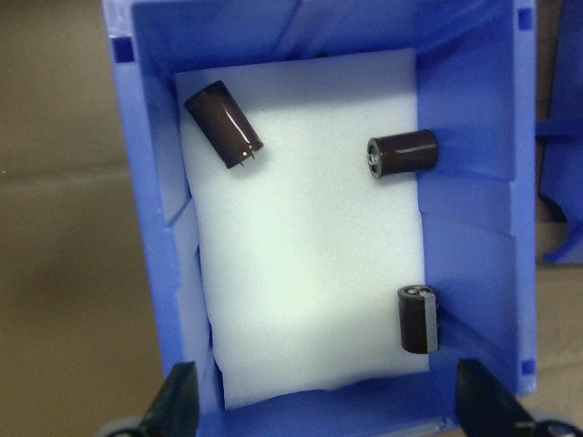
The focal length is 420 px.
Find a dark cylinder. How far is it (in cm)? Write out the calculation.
Position in the image: (213, 108)
Endpoints: (201, 90), (246, 158)
Size in the image = sqrt((246 - 201)**2 + (158 - 90)**2) = 82 px
True size ~ 5.3 cm
Distance from the camera = focal length * true size / size in the image = 420 * 5.3 / 82 = 27.1 cm
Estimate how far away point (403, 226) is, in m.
0.34
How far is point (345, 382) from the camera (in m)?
0.35
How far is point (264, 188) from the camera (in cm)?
31.5
